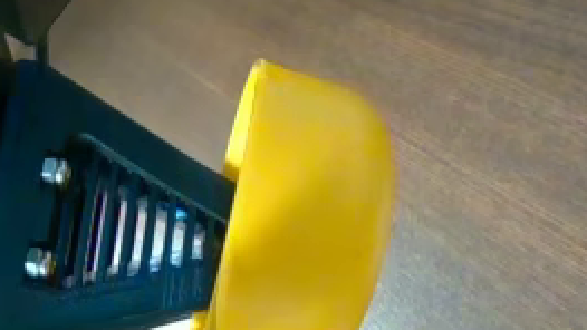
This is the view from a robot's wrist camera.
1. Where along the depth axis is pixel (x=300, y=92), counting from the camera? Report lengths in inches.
approx. 5.6 inches
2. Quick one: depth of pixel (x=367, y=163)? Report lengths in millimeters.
approx. 139 millimeters
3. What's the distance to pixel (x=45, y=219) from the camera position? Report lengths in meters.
approx. 0.147 meters
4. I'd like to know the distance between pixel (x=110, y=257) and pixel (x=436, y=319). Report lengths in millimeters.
approx. 265 millimeters
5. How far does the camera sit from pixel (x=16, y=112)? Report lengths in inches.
approx. 6.0 inches
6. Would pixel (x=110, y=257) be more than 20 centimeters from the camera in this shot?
no
